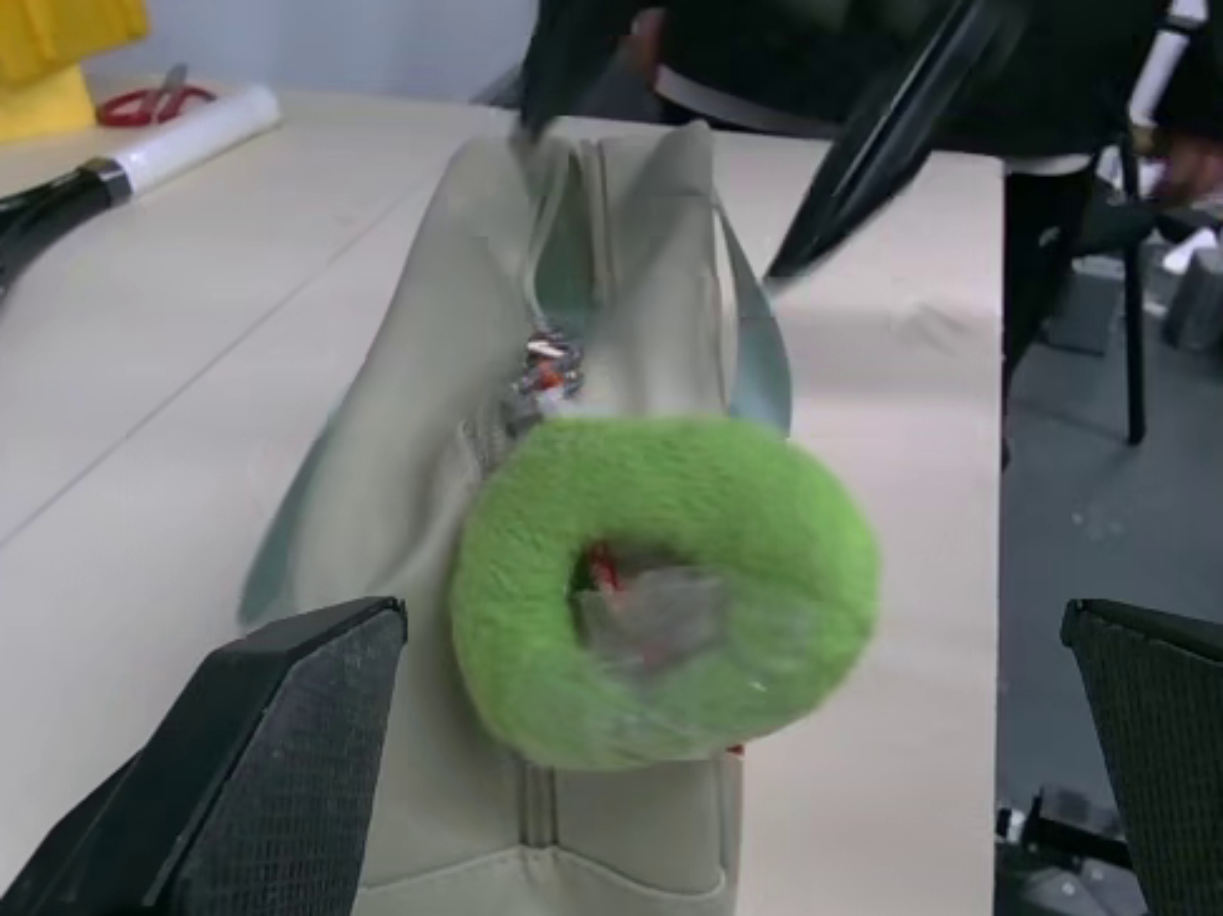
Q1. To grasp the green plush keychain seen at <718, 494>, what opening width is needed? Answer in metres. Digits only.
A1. 0.065

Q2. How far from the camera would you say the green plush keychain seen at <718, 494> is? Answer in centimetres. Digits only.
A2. 14.4

